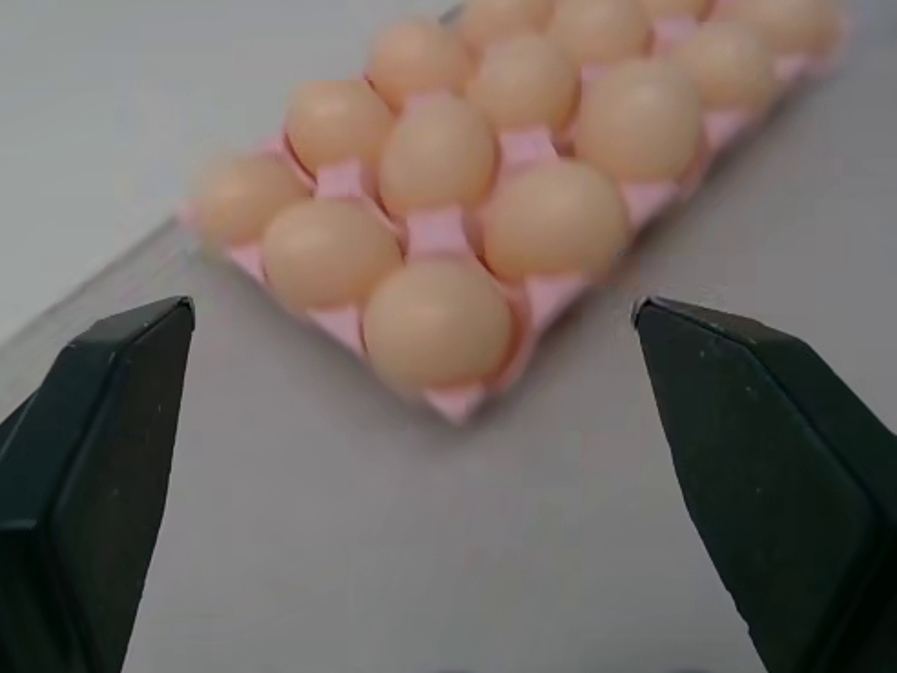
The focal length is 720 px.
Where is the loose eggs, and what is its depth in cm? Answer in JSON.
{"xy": [438, 325], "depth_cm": 19.1}
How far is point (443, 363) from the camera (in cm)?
19.0
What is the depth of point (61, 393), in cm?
7.1
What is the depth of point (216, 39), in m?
0.41
